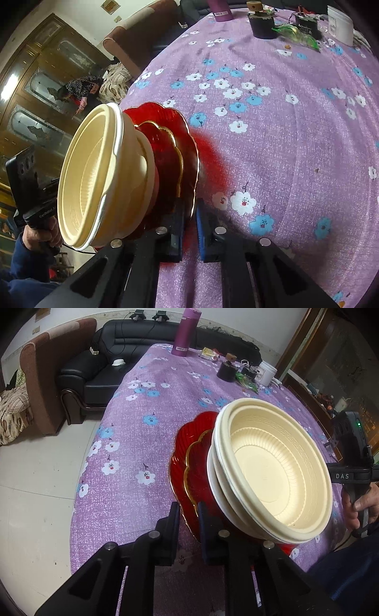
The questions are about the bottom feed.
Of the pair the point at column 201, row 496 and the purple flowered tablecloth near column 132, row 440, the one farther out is the purple flowered tablecloth near column 132, row 440.
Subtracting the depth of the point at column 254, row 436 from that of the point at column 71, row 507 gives 53.0 cm.
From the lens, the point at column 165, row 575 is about 10.2 cm away.
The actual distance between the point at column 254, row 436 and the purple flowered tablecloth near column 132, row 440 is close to 14.6 cm.
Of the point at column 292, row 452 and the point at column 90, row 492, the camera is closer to the point at column 90, row 492.
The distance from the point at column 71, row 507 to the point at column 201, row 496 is 98.2 cm.
